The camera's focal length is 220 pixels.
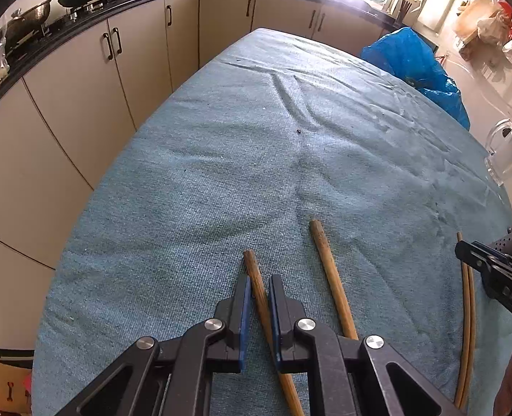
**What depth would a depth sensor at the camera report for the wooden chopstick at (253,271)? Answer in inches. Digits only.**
4.9

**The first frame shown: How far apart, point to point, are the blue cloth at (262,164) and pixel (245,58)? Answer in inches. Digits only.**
7.9

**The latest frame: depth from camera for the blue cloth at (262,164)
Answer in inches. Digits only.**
6.6

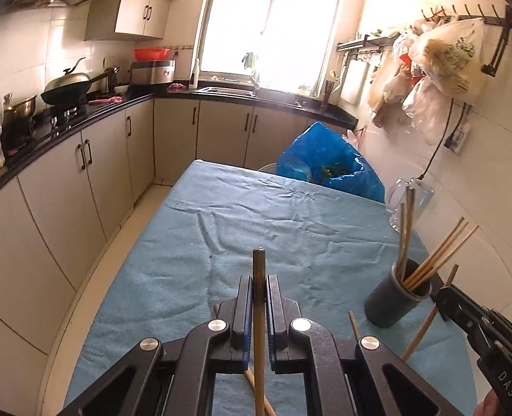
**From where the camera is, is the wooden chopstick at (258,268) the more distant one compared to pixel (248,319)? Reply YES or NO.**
YES

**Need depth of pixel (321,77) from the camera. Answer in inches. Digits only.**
66.0

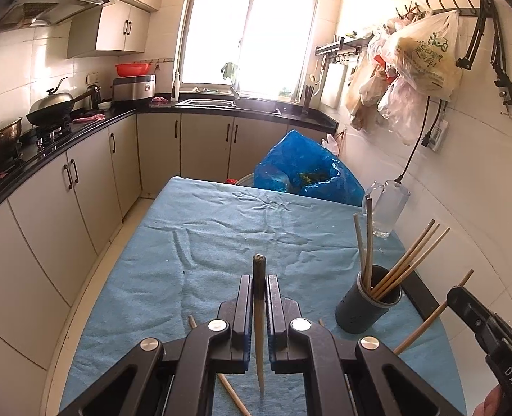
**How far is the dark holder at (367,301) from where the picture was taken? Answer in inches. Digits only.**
10.4

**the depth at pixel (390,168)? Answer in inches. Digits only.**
31.5

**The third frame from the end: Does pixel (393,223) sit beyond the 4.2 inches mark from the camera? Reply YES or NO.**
YES

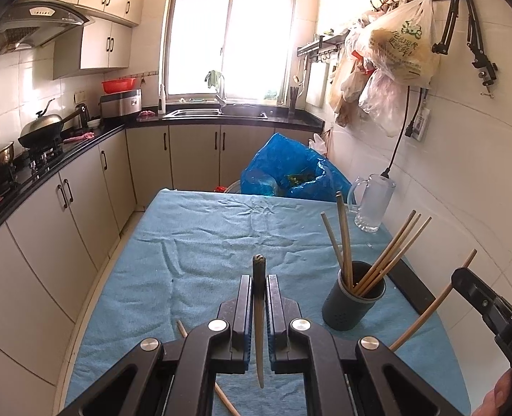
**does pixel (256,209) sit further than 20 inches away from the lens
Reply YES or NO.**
YES

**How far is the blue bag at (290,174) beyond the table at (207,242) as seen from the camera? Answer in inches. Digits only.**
18.0

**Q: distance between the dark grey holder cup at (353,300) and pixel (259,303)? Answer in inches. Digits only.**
8.7

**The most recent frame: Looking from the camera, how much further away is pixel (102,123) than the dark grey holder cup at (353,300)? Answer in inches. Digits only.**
40.1

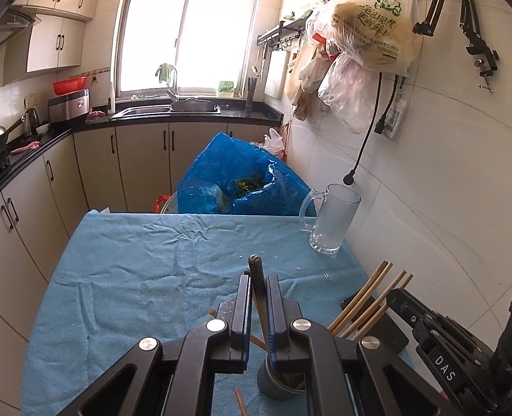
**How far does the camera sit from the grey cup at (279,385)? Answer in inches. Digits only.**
6.9

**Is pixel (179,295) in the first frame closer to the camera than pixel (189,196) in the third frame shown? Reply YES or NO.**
YES

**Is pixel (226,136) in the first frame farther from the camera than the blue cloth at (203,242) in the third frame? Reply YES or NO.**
NO

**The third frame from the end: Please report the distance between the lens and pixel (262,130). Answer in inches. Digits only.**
57.0

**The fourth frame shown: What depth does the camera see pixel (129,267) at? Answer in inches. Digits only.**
15.0

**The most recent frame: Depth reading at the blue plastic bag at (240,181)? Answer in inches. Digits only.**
32.7

